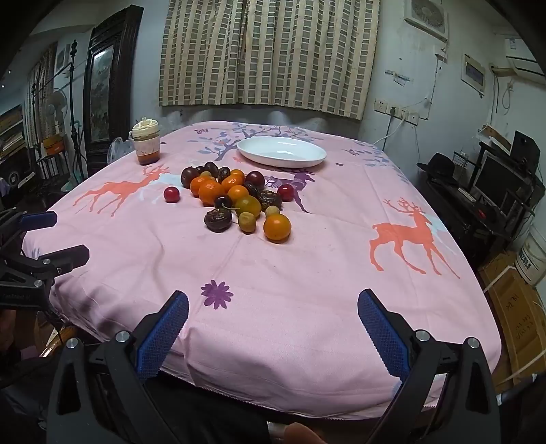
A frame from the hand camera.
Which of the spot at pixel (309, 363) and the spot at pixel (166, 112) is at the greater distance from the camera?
The spot at pixel (166, 112) is further away.
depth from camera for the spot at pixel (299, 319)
Approximately 7.2 in.
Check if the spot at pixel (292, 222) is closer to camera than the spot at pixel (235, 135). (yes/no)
yes
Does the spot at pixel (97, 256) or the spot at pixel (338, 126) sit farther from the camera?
the spot at pixel (338, 126)
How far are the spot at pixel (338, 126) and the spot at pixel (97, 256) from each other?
Around 55.4 in, point to point.
